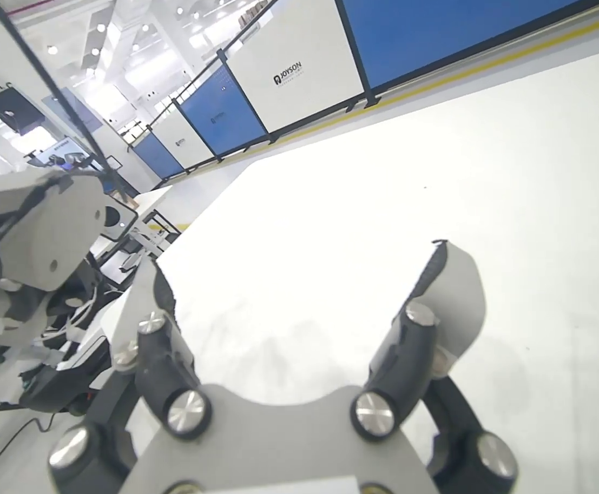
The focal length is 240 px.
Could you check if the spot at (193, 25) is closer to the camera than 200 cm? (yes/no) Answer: No
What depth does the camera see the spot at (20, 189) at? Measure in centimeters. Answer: Approximately 9.5 cm
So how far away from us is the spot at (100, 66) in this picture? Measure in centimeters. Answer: Approximately 415.4 cm
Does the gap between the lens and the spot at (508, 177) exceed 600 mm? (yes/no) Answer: No
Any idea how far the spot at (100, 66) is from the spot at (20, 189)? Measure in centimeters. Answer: Approximately 613.7 cm
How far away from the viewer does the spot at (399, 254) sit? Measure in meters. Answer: Approximately 0.244 m
